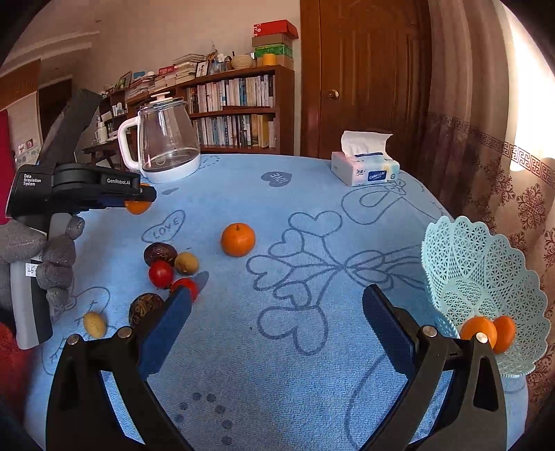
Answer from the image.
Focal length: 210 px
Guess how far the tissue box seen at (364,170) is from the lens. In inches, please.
14.9 inches
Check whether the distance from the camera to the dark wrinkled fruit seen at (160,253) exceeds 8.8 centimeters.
yes
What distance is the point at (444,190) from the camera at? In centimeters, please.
72.3 centimeters
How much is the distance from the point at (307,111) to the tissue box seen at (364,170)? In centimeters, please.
106.7 centimeters
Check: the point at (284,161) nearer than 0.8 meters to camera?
yes
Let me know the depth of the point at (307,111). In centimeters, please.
122.9 centimeters
